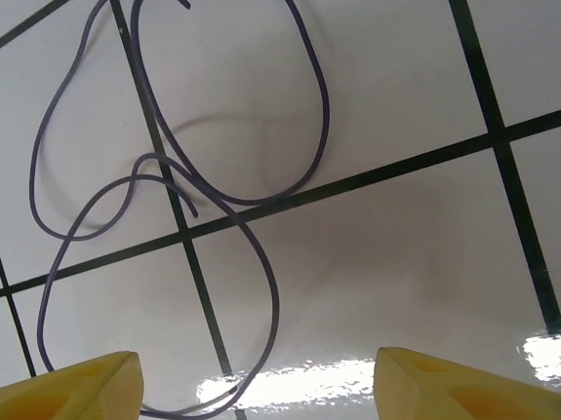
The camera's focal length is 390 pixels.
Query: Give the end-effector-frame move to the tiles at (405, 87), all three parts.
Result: right 42 millimetres, then up 60 millimetres, then forward 46 millimetres
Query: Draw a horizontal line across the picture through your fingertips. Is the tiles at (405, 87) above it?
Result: yes
